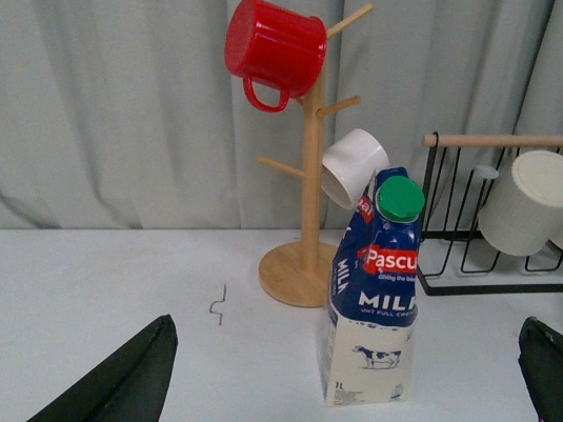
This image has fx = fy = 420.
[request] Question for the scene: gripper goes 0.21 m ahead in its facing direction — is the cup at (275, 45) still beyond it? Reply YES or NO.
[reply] YES
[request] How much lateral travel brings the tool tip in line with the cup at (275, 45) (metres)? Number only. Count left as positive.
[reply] 0.031
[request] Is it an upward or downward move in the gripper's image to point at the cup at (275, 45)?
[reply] up
